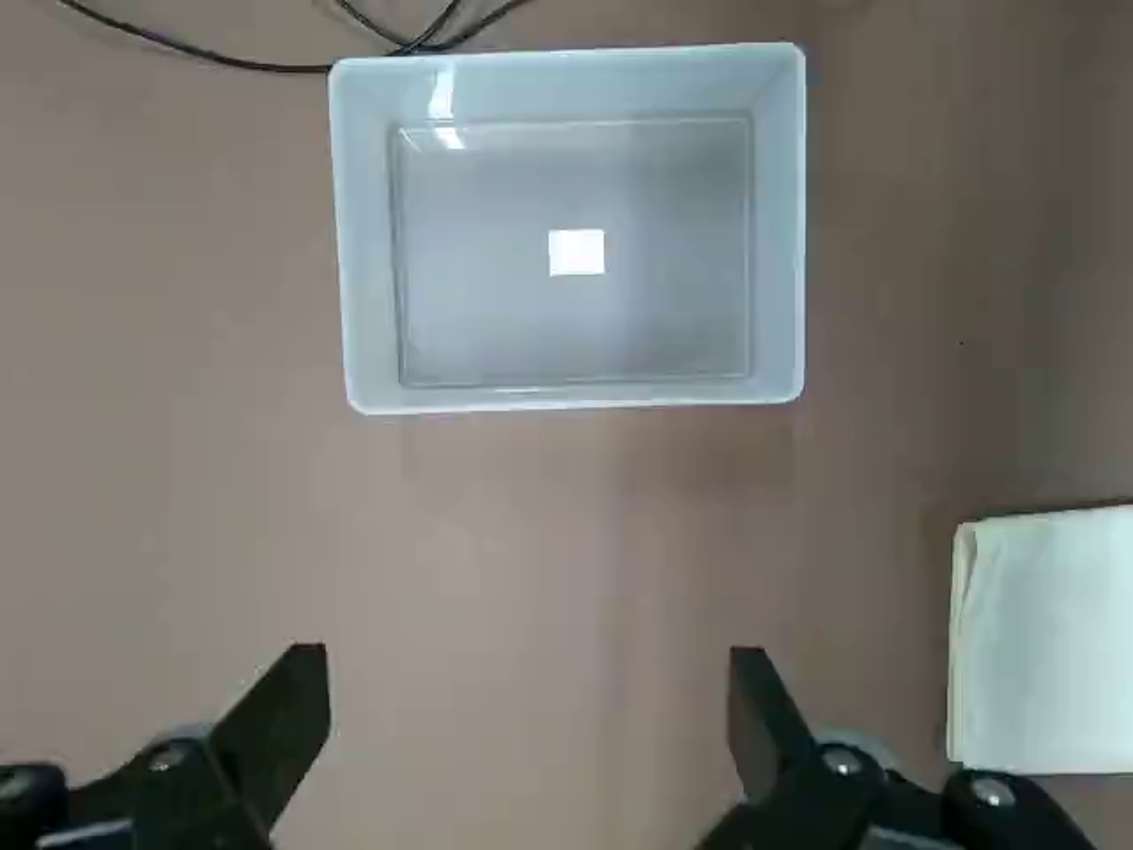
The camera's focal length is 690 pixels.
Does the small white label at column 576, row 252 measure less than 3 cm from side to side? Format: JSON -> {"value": false}
